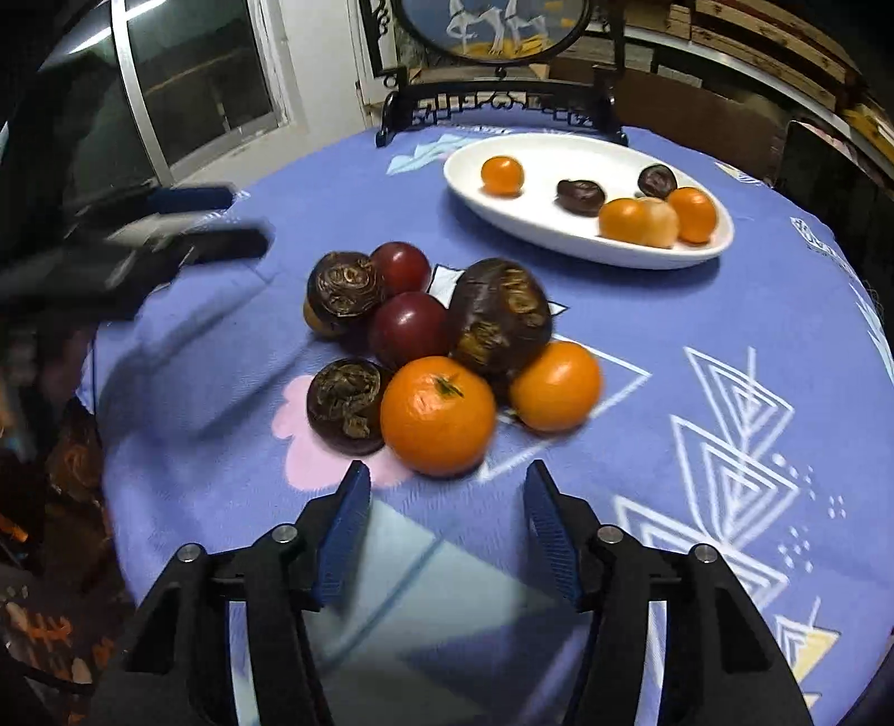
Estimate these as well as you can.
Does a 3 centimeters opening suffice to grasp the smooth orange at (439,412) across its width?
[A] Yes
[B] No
B

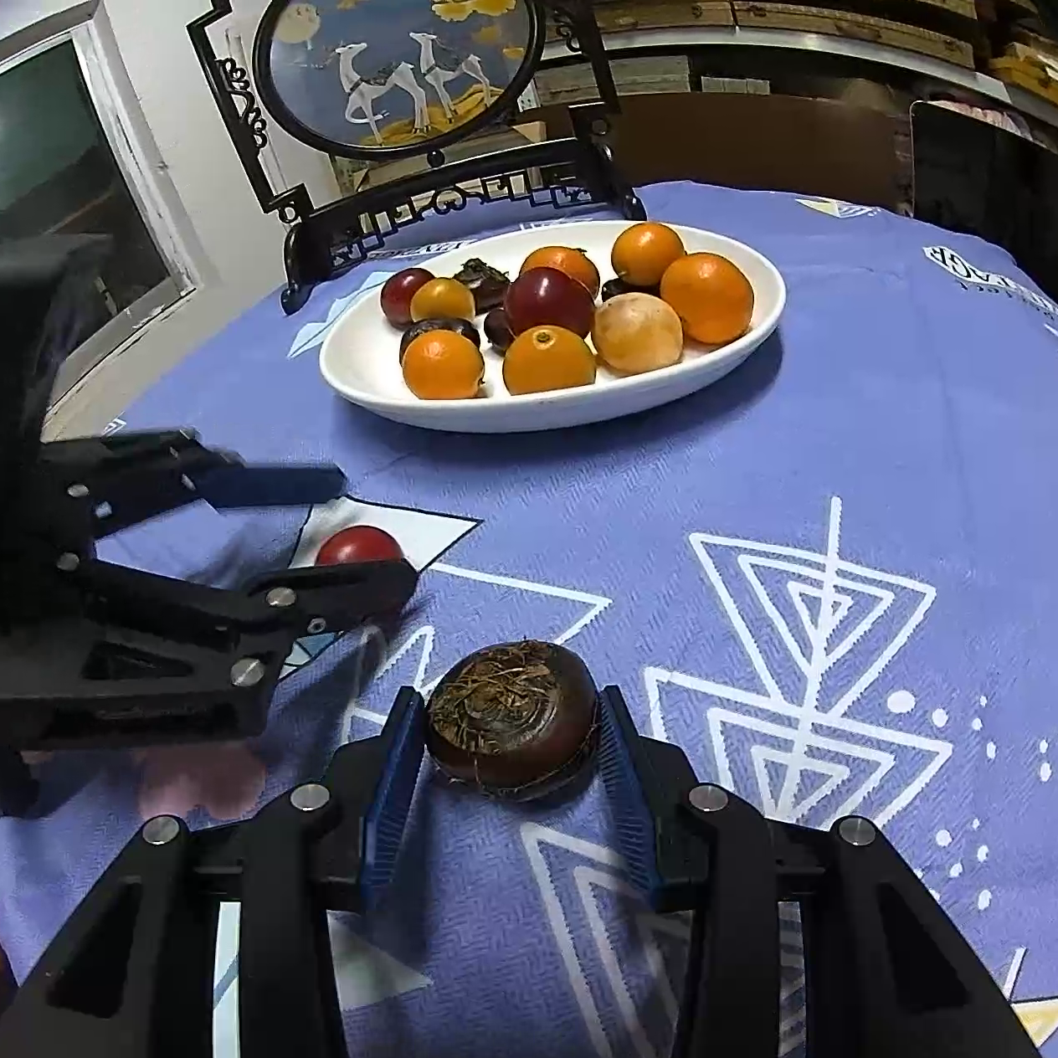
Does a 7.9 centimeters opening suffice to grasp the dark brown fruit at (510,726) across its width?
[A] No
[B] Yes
B

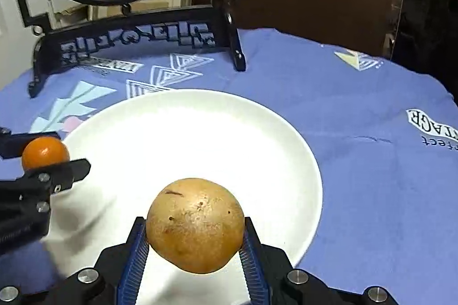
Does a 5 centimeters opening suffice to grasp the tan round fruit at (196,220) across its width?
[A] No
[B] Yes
B

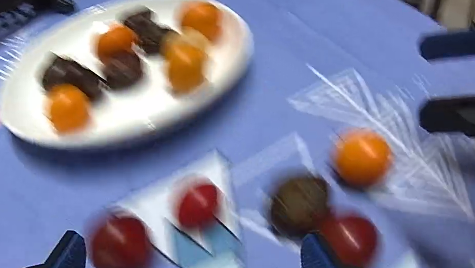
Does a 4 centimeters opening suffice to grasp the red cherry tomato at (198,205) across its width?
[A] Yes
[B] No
A

